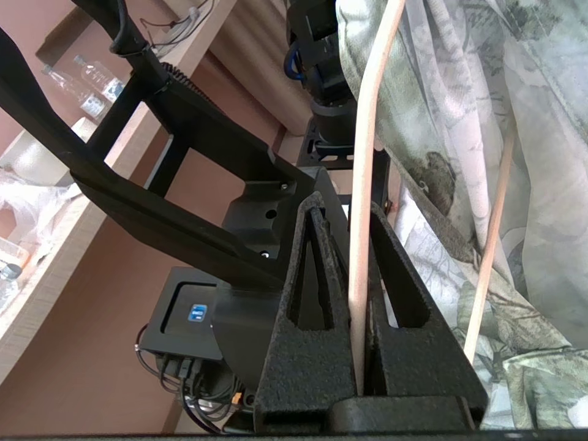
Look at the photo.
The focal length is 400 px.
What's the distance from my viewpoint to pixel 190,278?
Estimated at 56.0 centimetres.
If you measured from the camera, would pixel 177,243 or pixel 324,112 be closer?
Pixel 177,243 is closer.
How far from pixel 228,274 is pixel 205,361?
25.0 centimetres or so.
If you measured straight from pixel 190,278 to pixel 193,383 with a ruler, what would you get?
approx 14.1 centimetres
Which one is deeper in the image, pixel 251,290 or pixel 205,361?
That would be pixel 205,361.
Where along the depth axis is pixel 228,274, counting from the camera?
28.2 centimetres from the camera.
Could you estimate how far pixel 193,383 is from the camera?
It's about 48.6 centimetres away.
